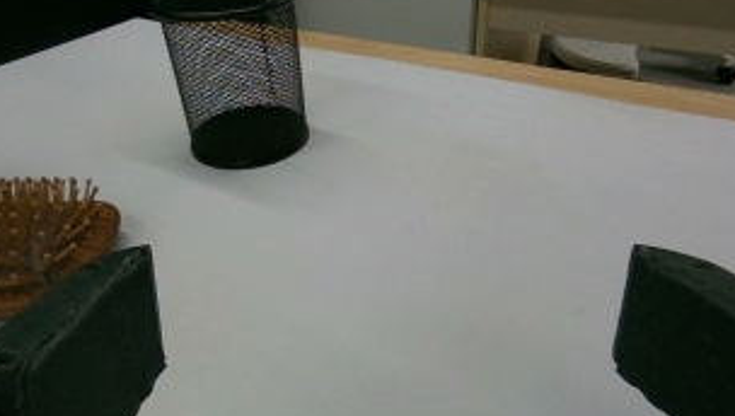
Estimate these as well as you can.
### Please compute the straight-line distance between the surface at 359,76 and the surface at 733,364. Give it in millimetres.
roughly 407 mm

### Compare the surface at 545,339 with the surface at 359,76: which one is closer to the camera?
the surface at 545,339

### The surface at 733,364 is it farther from camera than the surface at 284,143? Yes or no?
no

### Nearer to camera: the surface at 525,199, or the surface at 375,158?
the surface at 525,199

### Is it more than 250 mm from the camera to the surface at 334,95? Yes or no?
yes

### Any idea how far the surface at 334,95 is from the surface at 375,158, in millimetres?
roughly 109 mm

### What is the true 3D distance from the surface at 284,143 to the surface at 545,339, in millimetres?
roughly 202 mm

